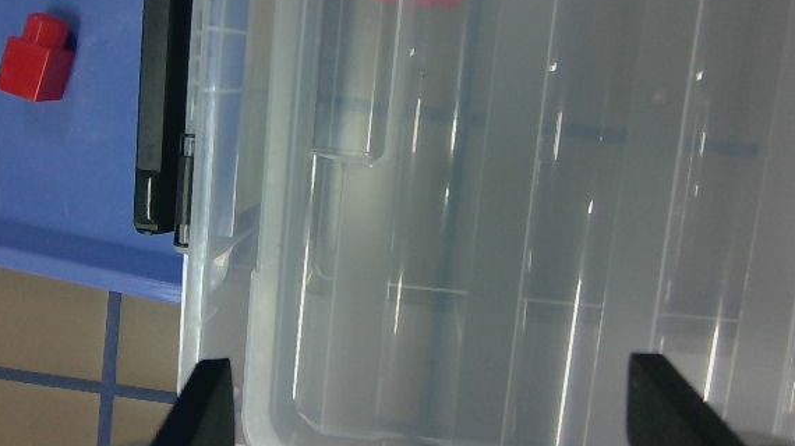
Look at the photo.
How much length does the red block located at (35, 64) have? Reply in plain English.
I'd say 6 cm.
